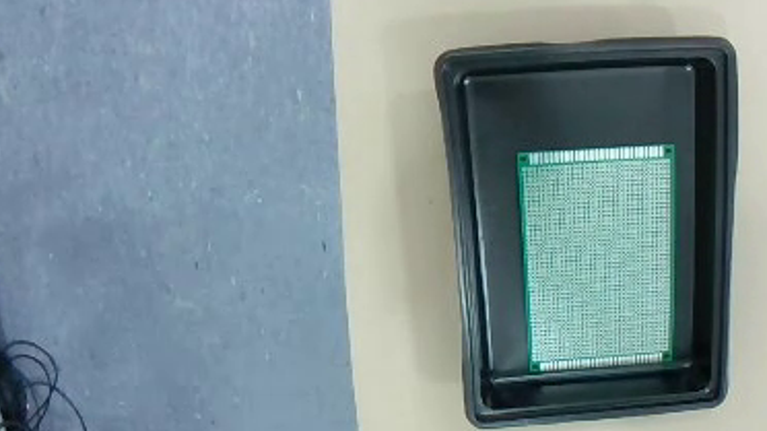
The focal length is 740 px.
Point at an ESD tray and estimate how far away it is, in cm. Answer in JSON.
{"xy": [586, 56], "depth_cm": 31.8}
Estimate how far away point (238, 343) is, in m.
1.356
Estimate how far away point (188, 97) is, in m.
1.177
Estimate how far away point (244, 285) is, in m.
1.309
